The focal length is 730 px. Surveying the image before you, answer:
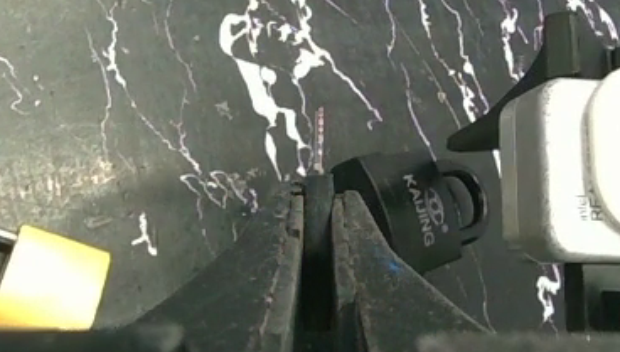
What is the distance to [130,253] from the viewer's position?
0.865ft

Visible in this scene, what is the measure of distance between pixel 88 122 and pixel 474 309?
202 mm

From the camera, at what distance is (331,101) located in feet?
1.101

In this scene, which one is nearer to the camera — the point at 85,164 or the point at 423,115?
the point at 85,164

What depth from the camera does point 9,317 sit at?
8.83 inches

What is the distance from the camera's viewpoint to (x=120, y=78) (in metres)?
0.277

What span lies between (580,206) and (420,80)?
0.227 meters

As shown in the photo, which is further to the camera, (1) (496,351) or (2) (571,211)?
(2) (571,211)

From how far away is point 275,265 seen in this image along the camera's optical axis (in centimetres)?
10.3

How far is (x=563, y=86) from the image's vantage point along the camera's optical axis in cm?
15.8

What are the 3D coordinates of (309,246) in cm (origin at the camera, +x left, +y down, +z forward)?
(0.0, 1.1, 11.8)

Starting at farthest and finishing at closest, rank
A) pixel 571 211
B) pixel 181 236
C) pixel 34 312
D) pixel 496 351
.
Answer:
pixel 181 236 > pixel 34 312 > pixel 571 211 > pixel 496 351

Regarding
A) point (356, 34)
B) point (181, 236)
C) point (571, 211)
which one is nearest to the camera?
point (571, 211)

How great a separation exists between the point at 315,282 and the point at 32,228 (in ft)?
0.495

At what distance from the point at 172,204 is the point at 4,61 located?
78 mm

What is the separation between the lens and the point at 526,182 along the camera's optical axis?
16.5cm

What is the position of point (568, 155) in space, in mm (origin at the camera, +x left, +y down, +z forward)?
(-56, -4, 155)

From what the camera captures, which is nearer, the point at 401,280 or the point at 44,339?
the point at 44,339

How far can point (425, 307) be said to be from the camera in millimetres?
87

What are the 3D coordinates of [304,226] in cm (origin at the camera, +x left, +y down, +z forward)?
(0.1, 0.8, 12.3)

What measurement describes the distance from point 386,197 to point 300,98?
0.204ft

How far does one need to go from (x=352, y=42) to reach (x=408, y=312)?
0.280 meters

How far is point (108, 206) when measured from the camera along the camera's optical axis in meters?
0.263
